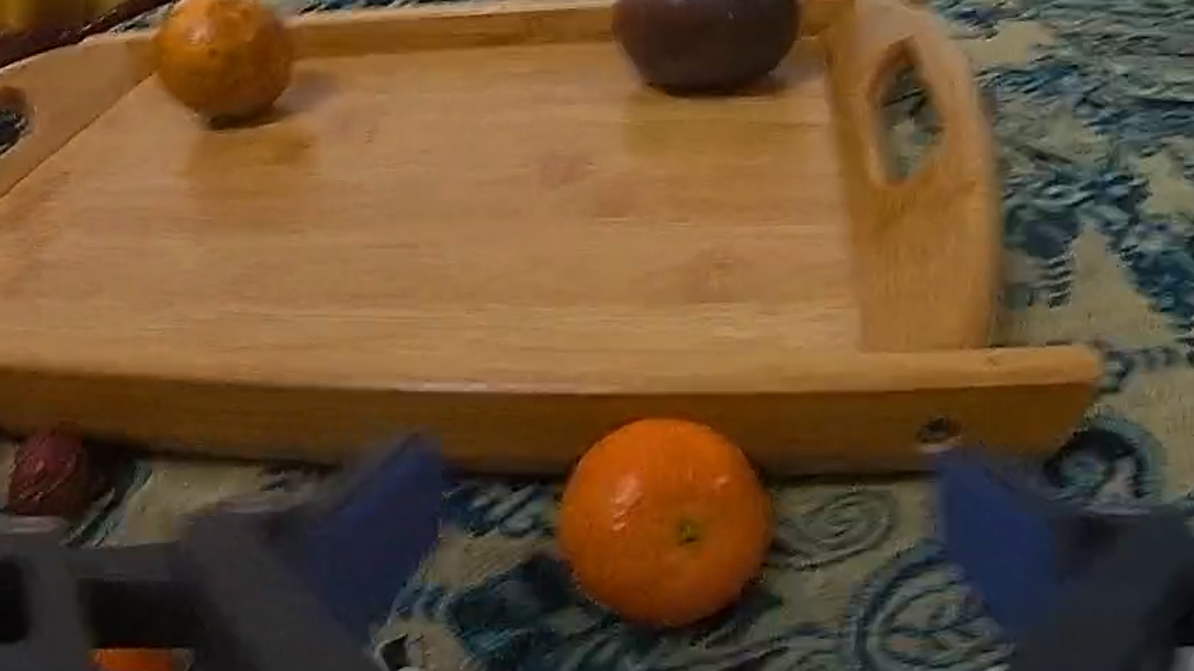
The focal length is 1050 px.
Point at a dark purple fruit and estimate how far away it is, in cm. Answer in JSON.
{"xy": [706, 18], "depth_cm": 34.6}
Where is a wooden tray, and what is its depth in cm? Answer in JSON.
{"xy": [432, 258], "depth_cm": 27.4}
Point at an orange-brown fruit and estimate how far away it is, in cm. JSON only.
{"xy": [225, 54], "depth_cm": 34.6}
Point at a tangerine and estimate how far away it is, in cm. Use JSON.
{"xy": [664, 521], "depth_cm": 16.9}
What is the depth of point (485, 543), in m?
0.196
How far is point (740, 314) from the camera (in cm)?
24.3
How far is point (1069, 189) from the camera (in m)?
0.306
